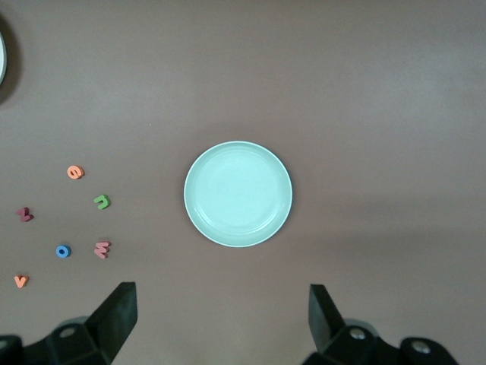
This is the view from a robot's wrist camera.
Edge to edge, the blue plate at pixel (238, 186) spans 19.8 centimetres.
